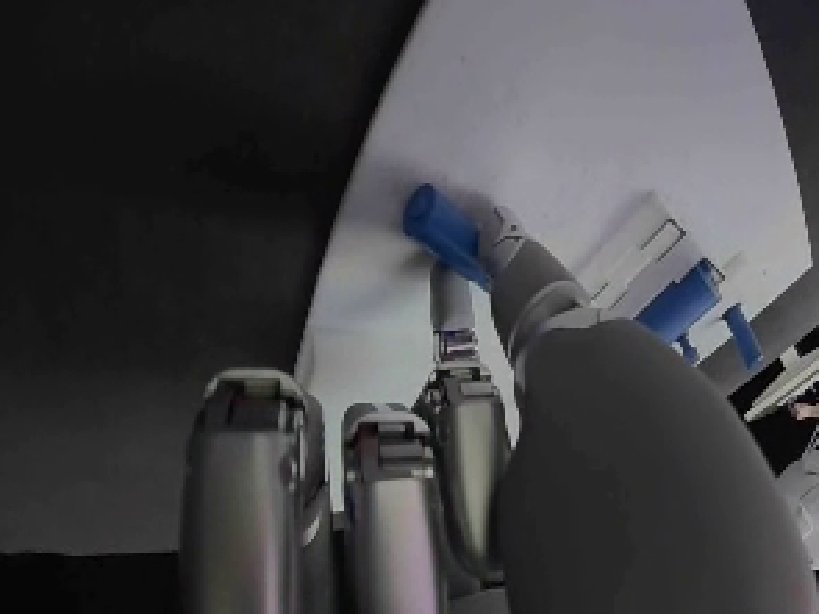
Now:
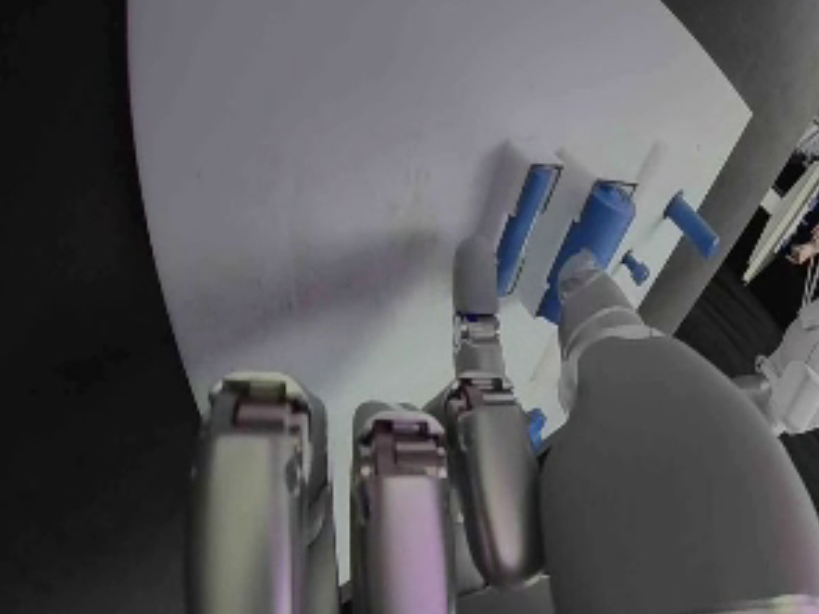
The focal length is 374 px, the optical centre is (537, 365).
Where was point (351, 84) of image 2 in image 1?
[592, 74]
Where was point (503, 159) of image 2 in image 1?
[645, 202]
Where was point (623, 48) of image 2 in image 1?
[751, 165]
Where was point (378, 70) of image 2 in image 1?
[612, 78]
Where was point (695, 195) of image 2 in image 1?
[748, 312]
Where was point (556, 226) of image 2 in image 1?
[659, 278]
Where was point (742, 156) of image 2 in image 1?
[789, 300]
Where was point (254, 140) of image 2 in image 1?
[513, 60]
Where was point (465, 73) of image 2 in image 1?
[656, 120]
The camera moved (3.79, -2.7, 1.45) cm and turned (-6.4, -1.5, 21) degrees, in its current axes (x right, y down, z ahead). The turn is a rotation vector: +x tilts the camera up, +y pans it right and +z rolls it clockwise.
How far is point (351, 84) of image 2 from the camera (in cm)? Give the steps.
Match in image 1: (592, 74)
Lens distortion: too large to triangulate
Depth by eye ≈ 7.8 cm
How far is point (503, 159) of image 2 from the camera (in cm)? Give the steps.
Match in image 1: (645, 202)
Lens distortion: too large to triangulate
Depth by eye ≈ 13.3 cm
